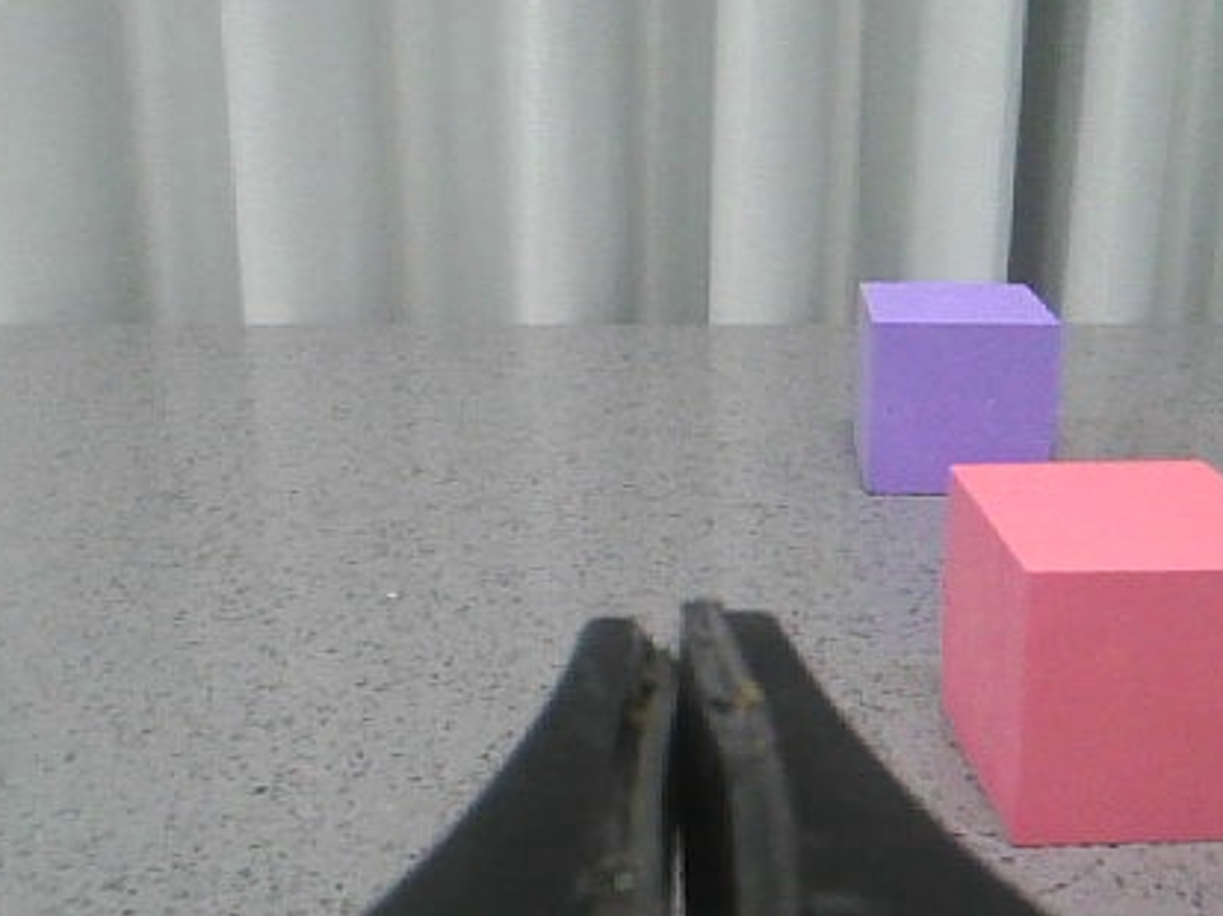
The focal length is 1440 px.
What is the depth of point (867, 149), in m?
0.733
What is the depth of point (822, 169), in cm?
73.1
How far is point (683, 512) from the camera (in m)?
0.476
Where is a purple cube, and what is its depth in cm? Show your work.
Location: (961, 359)
Opposite edges: (861, 386), (1059, 390)
Apparent span = sqrt((1059 - 861)^2 + (390 - 386)^2) = 198 px
True span ≈ 6.5 cm
Depth = focal length * true span / apparent span = 1440 * 6.5 / 198 = 47.3 cm
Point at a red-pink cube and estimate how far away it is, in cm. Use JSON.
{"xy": [1132, 630], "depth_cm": 28.5}
